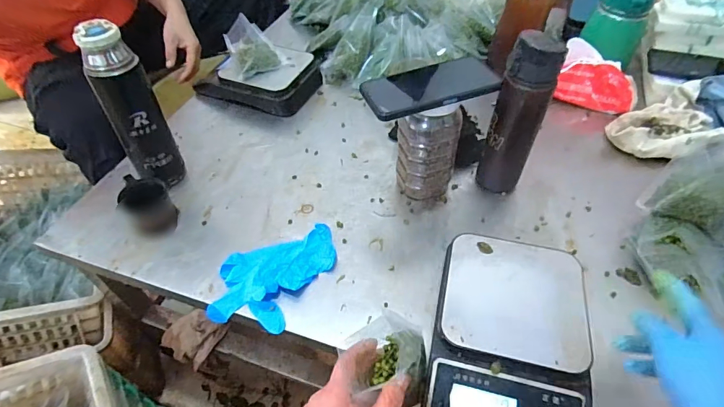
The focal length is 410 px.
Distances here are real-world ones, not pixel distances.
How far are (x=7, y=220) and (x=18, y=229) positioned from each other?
0.04 meters

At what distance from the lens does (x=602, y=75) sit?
71.0 centimetres

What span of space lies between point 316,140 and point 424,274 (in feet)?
1.04

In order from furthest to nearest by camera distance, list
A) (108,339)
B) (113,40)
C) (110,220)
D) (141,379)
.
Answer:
(141,379) → (108,339) → (110,220) → (113,40)

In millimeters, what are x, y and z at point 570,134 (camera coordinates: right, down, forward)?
(367, -122, 715)

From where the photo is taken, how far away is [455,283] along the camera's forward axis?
0.45 m

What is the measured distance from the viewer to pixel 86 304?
0.70 meters

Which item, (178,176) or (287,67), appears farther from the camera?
(287,67)

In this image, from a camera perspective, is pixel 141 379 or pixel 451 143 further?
pixel 141 379

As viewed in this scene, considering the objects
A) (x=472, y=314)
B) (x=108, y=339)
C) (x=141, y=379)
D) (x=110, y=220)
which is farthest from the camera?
(x=141, y=379)

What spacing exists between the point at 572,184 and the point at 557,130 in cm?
14.9

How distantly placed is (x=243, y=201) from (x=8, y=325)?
0.44 metres

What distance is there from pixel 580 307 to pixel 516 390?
11.4 cm

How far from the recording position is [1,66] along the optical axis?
846 millimetres

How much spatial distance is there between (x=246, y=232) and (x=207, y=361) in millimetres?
277

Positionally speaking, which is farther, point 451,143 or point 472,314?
point 451,143

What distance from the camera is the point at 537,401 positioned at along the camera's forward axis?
38.6 centimetres

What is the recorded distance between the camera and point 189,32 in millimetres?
904

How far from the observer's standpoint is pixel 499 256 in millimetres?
472

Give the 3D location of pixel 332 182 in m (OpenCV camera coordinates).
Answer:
(-0.047, -0.033, 0.635)

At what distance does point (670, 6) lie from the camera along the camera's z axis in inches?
28.97

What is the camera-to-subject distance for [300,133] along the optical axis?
72.2cm

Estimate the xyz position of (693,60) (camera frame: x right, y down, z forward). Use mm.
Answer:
(608, -262, 746)
